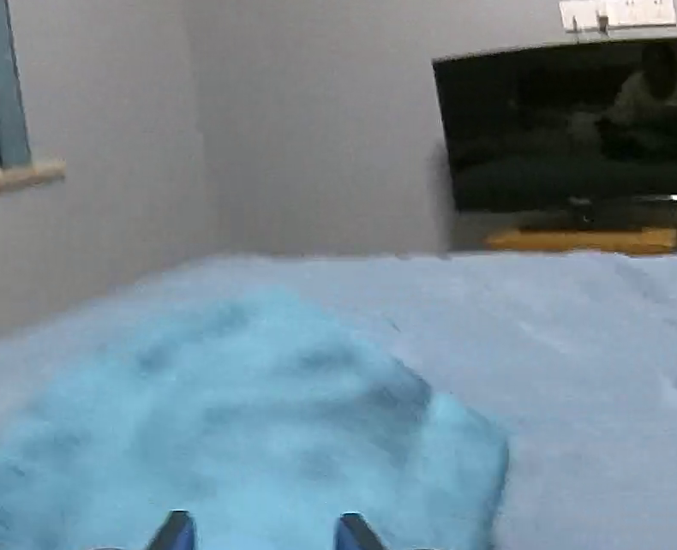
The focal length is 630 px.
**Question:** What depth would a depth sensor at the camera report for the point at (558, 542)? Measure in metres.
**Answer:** 0.37 metres

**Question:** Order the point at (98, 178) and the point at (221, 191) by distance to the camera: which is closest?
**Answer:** The point at (98, 178)

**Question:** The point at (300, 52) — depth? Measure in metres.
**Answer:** 2.59 metres

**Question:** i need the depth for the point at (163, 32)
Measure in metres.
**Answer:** 2.82 metres

